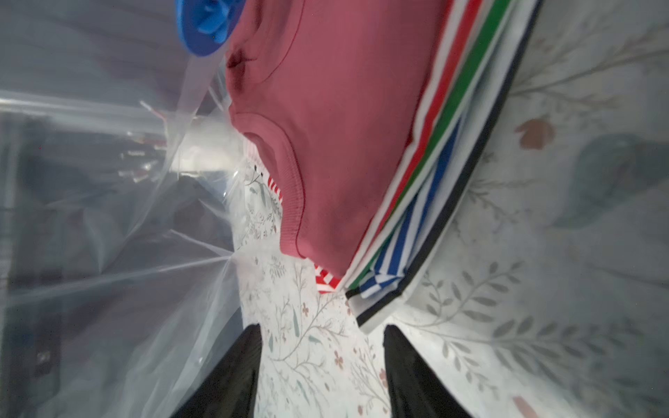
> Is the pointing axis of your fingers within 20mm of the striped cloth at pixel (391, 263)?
no
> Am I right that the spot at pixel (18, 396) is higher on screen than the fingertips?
no
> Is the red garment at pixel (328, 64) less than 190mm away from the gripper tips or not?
yes
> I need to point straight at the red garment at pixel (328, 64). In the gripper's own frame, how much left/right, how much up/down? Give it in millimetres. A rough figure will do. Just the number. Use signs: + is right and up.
[1, 95]
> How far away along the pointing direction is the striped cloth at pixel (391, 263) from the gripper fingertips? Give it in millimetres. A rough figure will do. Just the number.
37
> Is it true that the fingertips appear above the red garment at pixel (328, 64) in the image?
no
